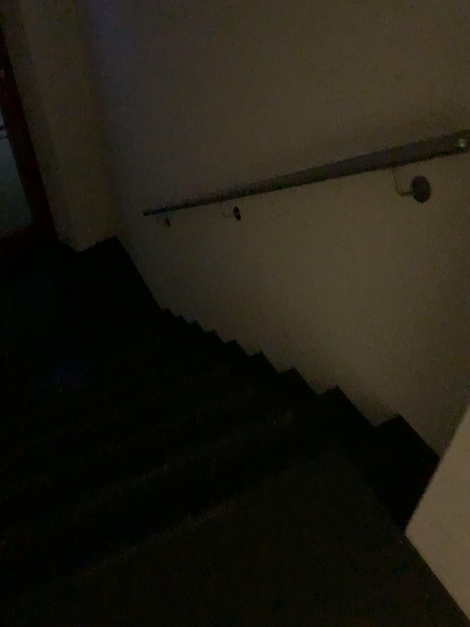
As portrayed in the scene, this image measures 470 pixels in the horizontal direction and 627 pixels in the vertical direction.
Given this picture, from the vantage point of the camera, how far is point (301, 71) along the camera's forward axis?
1475 mm

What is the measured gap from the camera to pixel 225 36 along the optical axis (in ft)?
5.95

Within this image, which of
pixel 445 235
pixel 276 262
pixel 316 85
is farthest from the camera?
pixel 276 262

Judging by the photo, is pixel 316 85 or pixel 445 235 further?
pixel 316 85

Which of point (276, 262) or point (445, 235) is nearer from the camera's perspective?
point (445, 235)

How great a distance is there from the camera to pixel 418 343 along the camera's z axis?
1.37 metres

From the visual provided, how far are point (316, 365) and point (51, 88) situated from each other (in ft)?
9.72

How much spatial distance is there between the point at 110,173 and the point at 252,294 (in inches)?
101

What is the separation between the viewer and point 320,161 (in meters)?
1.54

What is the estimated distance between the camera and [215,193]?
2.30 m

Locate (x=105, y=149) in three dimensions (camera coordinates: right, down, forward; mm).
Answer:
(-1050, -1284, 4250)

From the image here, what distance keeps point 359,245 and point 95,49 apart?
2769 mm

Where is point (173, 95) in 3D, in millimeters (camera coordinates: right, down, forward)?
(-277, -971, 2396)

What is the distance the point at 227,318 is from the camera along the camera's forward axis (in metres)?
2.72

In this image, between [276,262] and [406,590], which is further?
[276,262]

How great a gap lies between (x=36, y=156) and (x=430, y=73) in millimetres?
3732

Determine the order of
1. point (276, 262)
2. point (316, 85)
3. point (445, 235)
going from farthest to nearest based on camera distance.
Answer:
point (276, 262), point (316, 85), point (445, 235)

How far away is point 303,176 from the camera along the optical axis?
1548mm

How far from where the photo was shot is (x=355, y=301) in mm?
1595

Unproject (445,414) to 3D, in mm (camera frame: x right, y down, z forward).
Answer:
(550, 278, 1354)

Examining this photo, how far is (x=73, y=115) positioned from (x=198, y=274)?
194 cm

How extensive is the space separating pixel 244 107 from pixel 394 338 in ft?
3.18

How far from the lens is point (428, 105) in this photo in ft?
3.62
